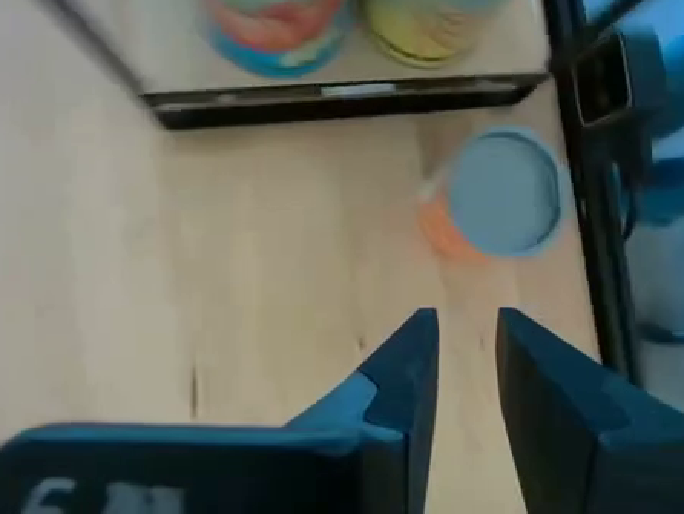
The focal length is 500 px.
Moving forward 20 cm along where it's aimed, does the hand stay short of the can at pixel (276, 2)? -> No
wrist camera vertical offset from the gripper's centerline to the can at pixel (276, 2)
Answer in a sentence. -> The end-effector-frame vertical offset from the gripper line to the can at pixel (276, 2) comes out to 7.5 cm up.
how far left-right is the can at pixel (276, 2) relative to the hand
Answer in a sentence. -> Centering the tool tip on the can at pixel (276, 2) calls for a sideways translation of 5.9 cm to the left.
